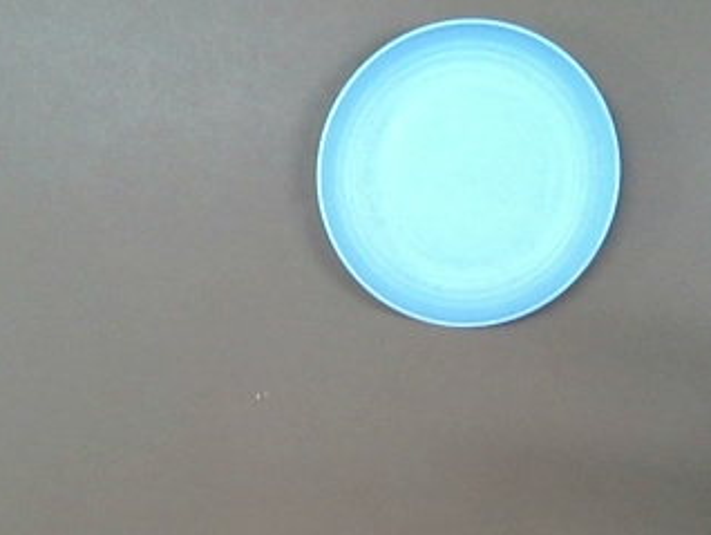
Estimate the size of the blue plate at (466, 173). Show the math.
Real size ≈ 20.2 cm
Edges: (468, 19), (468, 327)
Size in the image = 327 - 19 = 308 px
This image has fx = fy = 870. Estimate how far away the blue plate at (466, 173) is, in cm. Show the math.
Depth = focal length * real size / size in the image = 870 * 20.2 / 308 = 57.1 cm
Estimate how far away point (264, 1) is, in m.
0.58
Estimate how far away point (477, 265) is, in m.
0.60
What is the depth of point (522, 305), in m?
0.59
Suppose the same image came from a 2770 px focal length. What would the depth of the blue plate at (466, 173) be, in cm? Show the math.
Depth = focal length * real size / size in the image = 2770 * 20.2 / 308 = 181.7 cm
